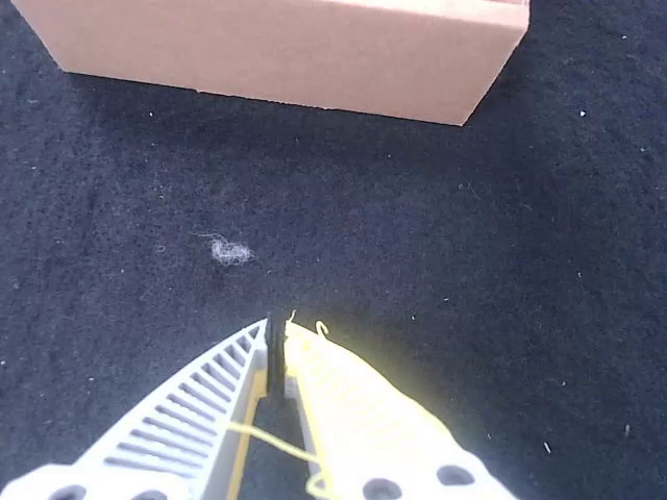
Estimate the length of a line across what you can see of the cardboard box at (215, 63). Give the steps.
Physical size ≈ 17.3 cm
Opposite edges: (56, 63), (505, 63)
Apparent size = 505 - 56 = 449 px
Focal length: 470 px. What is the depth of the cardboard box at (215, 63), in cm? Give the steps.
Depth = focal length · physical size / apparent size = 470 · 17.3 / 449 = 18.1 cm
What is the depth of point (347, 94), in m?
0.188
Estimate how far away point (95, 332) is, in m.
0.168
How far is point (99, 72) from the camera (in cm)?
19.5
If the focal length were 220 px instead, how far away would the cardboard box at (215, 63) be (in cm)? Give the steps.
Depth = focal length · physical size / apparent size = 220 · 17.3 / 449 = 8.5 cm
